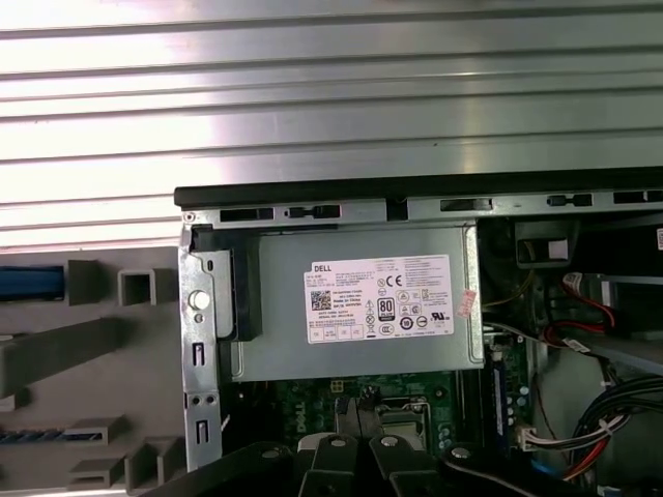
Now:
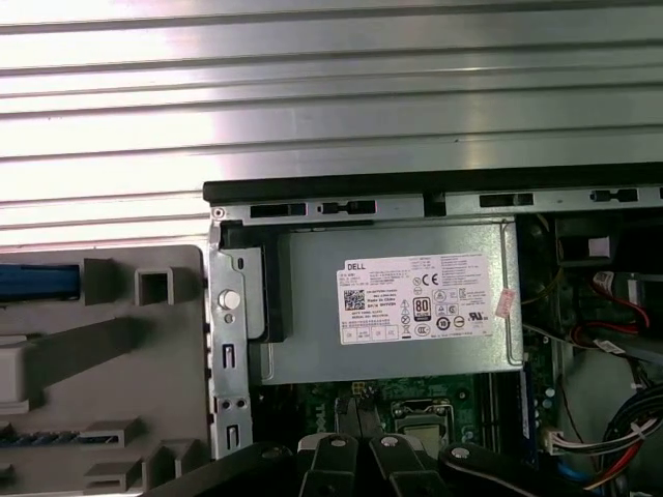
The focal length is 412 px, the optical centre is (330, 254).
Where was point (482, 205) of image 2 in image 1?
[443, 209]
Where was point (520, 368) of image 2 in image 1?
[481, 365]
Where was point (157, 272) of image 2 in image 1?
[140, 273]
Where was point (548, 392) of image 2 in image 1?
[522, 390]
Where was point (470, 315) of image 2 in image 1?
[433, 315]
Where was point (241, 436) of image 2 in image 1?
[211, 431]
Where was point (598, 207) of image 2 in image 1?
[553, 211]
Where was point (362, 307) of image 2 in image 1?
[328, 307]
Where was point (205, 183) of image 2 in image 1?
[176, 189]
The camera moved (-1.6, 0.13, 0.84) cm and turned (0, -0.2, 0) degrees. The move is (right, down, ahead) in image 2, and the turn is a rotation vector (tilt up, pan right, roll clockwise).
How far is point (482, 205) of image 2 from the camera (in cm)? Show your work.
Same point in image 1: (443, 209)
Lens distortion: small
Without the rotation = (443, 209) rotated by (0, 0.2, 0) degrees = (445, 209)
Disparity in x = 445 − 482 = -37 px
Pixels from centre = 445 − 330 = 115 px
Depth = (focal length × move right − pixels from centre × move ahead) / disparity = (412 × (-1.6) − 115 × 0.84) / (-37) = (-659.2 − 96.6) / (-37) = -755.8 / (-37) = 20.4 cm
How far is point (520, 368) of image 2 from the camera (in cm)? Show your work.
Same point in image 1: (481, 365)
Lens distortion: small
Without the rotation = (481, 365) rotated by (0, 0.2, 0) degrees = (483, 365)
Disparity in x = 483 − 520 = -37 px
Pixels from centre = 483 − 330 = 153 px
Depth = (focal length × move right − pixels from centre × move ahead) / disparity = (412 × (-1.6) − 153 × 0.84) / (-37) = (-659.2 − 128.52) / (-37) = -787.72 / (-37) = 21.3 cm
